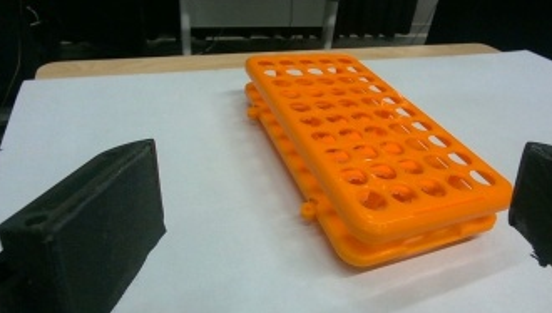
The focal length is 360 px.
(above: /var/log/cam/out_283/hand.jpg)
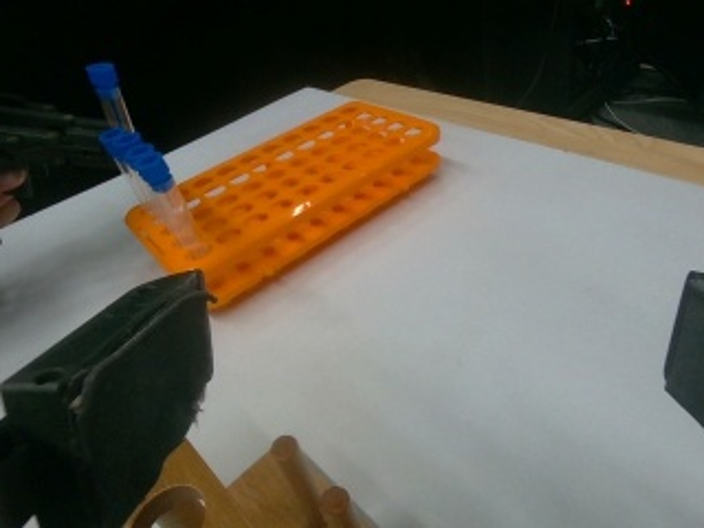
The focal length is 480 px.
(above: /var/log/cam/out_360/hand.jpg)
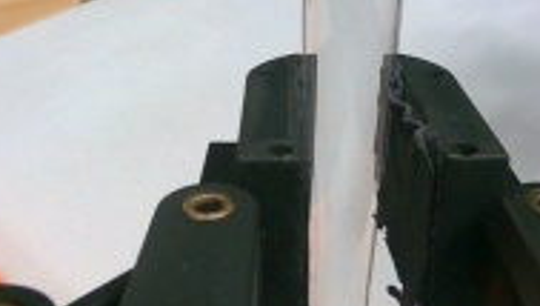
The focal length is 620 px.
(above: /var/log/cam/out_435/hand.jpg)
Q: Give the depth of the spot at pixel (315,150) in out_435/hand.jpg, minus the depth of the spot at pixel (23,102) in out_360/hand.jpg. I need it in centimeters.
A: -27.4
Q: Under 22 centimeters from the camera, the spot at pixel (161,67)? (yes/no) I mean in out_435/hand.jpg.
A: No.
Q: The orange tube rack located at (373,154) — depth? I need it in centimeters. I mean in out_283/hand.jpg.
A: 25.9
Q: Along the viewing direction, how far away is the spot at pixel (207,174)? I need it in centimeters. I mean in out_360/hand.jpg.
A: 41.2
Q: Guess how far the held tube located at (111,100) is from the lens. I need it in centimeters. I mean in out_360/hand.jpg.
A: 32.9
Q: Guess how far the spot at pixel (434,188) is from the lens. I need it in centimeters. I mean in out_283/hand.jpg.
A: 23.2
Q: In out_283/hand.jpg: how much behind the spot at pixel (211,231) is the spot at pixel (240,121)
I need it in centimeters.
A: 11.4
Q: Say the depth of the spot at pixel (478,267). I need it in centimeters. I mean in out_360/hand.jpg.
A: 32.8
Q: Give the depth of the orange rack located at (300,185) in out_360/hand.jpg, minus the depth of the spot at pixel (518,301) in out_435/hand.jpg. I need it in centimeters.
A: 29.9
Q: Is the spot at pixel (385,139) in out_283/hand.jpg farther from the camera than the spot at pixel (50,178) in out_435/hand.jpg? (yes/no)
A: No.
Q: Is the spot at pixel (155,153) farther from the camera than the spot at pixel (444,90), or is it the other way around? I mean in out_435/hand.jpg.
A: spot at pixel (155,153)
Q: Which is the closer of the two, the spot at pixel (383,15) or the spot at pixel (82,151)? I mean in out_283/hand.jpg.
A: spot at pixel (82,151)
